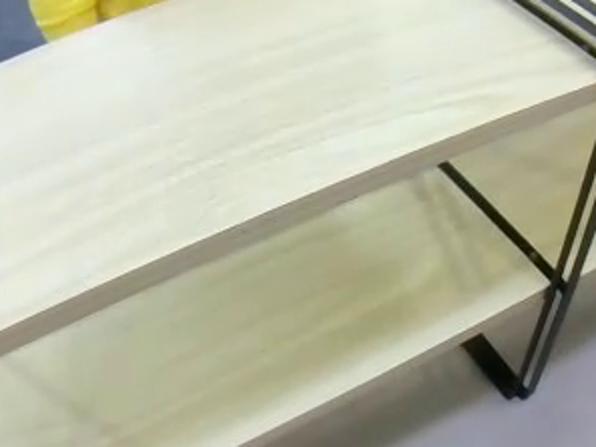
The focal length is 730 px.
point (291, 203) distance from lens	0.307 m
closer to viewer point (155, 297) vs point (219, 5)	Point (219, 5)
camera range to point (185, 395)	0.450 m
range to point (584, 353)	0.641 m
